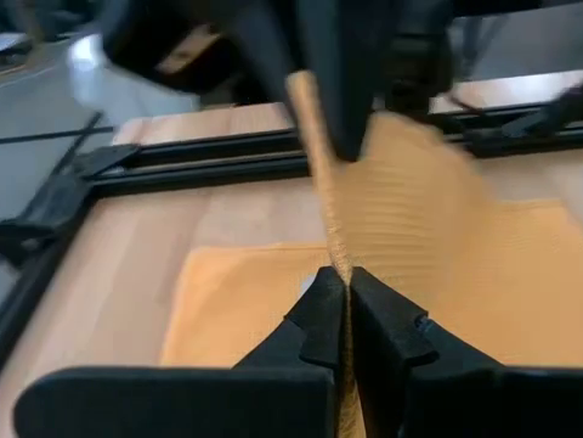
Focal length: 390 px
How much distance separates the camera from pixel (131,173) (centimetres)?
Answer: I'd estimate 47.3 centimetres.
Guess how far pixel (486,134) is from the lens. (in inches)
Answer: It's about 16.5 inches away.
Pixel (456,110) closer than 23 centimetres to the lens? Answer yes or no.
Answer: no
